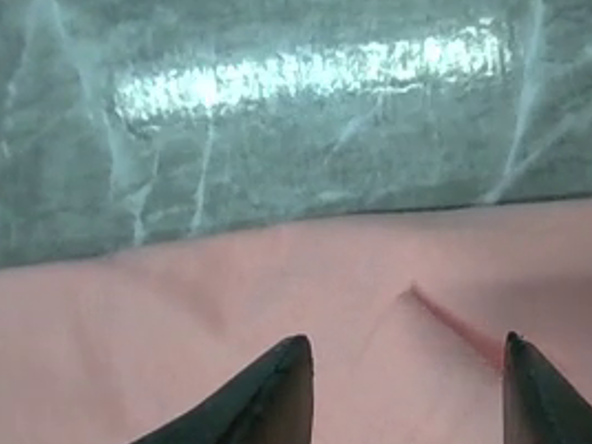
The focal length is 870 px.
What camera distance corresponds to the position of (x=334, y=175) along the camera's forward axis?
21.1 cm

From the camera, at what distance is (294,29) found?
0.686 ft

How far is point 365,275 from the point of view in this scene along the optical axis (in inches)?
8.22

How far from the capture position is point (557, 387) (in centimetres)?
11.3

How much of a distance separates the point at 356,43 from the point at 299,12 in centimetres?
1.6

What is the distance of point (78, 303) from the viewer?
251 mm

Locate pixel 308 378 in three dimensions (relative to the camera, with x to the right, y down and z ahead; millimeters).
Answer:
(2, 27, 149)

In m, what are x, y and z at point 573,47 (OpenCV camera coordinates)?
(0.060, -0.038, 0.182)

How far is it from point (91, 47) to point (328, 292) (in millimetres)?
88

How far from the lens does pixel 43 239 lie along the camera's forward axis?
251 millimetres

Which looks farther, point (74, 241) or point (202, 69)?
point (74, 241)

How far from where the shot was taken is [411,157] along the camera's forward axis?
7.96 inches

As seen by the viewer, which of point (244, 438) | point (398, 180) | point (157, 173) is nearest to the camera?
point (244, 438)

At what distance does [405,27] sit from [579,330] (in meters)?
0.079

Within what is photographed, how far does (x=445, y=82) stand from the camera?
19.6 centimetres

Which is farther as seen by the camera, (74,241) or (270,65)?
(74,241)

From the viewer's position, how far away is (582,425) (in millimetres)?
97

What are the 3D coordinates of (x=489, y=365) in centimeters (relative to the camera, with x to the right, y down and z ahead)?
(4.5, 3.3, 19.7)

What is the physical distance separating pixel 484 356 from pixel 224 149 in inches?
3.24

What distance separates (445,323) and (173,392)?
3.25 inches

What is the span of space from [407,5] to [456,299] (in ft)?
0.223

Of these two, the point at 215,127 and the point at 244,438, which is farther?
the point at 215,127

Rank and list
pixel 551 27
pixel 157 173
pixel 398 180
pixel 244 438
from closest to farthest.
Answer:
pixel 244 438
pixel 551 27
pixel 398 180
pixel 157 173
